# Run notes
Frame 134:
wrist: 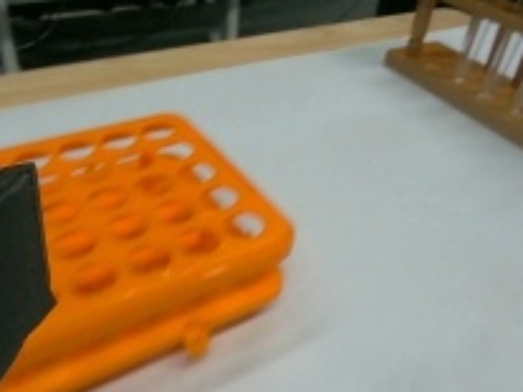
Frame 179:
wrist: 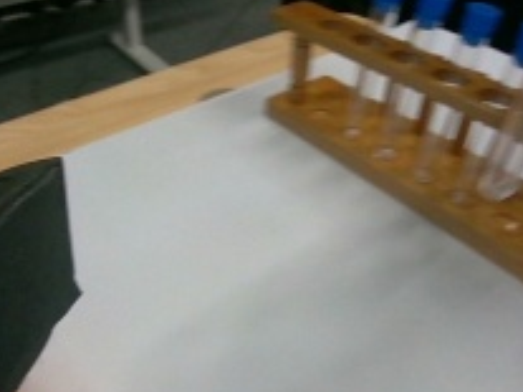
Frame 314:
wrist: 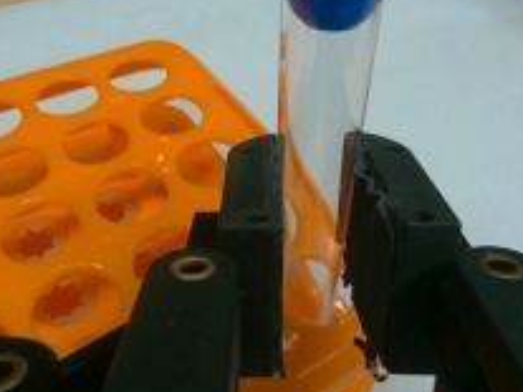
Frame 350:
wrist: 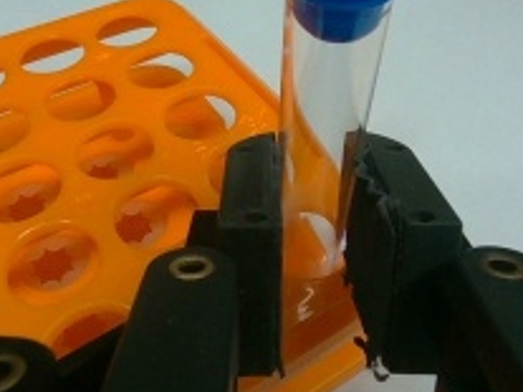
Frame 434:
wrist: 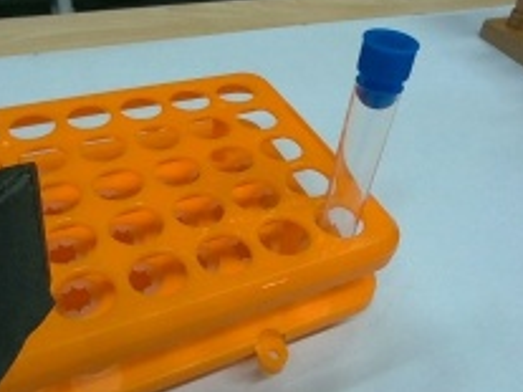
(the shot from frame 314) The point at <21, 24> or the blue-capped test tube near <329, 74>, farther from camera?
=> Probably the point at <21, 24>.
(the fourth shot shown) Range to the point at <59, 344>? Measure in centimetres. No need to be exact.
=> Depth: 9 cm.
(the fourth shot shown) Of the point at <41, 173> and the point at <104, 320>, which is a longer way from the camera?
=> That's the point at <41, 173>.
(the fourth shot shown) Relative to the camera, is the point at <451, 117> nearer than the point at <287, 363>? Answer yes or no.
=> No.
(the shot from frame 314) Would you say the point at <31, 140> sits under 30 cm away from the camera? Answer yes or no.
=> Yes.
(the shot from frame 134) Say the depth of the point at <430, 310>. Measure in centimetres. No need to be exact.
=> Close to 28 cm.
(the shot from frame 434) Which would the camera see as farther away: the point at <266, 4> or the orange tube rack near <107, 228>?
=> It would be the point at <266, 4>.
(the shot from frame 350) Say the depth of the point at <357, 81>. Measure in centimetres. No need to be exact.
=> It's about 7 cm away.
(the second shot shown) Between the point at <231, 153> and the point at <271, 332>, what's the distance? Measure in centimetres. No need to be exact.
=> It's about 15 cm.
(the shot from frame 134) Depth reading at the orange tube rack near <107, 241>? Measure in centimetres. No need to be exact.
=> It's 23 cm away.
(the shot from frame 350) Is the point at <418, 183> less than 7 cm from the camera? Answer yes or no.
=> No.
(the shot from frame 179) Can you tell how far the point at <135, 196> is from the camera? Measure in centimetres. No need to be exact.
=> Somewhere near 35 cm.
